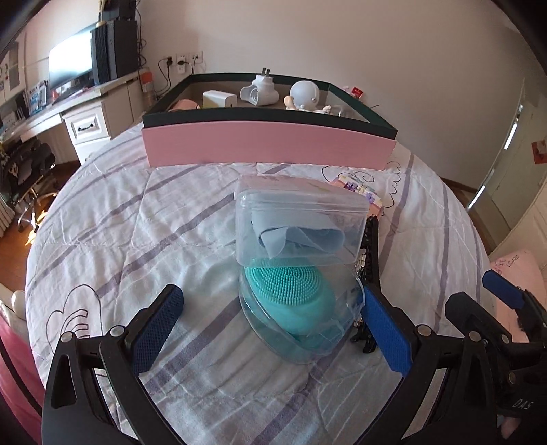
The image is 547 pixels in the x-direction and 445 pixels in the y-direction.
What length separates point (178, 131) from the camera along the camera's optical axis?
0.567ft

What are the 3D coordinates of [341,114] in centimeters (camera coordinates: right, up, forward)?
(9.7, 14.6, 24.0)

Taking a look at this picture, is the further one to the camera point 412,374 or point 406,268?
point 406,268

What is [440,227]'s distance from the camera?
177 millimetres

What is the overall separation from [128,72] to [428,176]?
4.576ft

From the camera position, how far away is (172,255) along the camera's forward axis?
128 mm

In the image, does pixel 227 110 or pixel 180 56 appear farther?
pixel 180 56

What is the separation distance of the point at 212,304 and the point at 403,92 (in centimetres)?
179.8

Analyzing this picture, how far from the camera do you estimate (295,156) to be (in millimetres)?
213

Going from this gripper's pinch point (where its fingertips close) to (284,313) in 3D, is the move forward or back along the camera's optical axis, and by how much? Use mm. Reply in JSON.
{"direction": "back", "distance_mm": 40}

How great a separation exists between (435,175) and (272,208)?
33.2cm

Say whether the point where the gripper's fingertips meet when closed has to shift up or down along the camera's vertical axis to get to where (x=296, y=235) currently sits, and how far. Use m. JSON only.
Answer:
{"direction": "up", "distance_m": 0.030}

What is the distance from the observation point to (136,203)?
0.154m

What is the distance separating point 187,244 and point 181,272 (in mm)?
21

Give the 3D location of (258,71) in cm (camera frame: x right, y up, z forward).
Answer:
(-6.1, 95.2, 105.1)

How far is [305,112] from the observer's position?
17.8 centimetres

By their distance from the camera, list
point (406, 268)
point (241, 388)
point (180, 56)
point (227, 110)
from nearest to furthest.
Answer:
point (241, 388) → point (406, 268) → point (227, 110) → point (180, 56)

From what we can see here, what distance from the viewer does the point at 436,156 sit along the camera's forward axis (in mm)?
1535

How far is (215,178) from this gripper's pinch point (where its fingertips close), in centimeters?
10.7

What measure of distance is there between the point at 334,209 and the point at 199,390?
0.111 meters

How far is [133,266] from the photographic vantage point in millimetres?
118

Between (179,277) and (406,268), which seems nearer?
(179,277)

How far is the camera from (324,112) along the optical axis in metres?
0.221

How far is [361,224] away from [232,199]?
0.351ft

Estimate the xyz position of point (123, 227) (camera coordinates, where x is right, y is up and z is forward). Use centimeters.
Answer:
(-11.3, -0.2, 13.6)

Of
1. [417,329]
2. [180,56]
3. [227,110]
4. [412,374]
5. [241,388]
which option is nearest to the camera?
[412,374]

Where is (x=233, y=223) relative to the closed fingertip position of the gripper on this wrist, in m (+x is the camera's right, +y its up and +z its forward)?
(-0.025, 0.036, 0.022)
